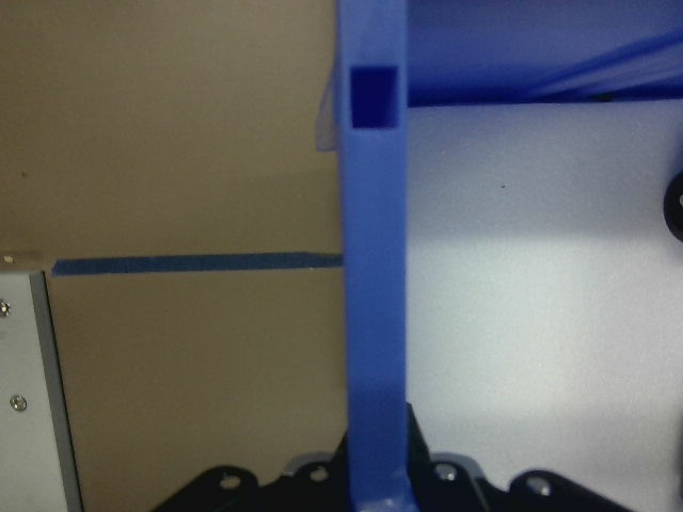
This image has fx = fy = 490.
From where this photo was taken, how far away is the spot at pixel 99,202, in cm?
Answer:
Around 29.0 centimeters.
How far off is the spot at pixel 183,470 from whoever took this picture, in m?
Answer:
Close to 0.317 meters.
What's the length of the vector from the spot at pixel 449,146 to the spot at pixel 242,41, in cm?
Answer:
The distance is about 12.8 centimeters.
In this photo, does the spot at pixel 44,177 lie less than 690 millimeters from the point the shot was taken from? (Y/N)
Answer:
Y.
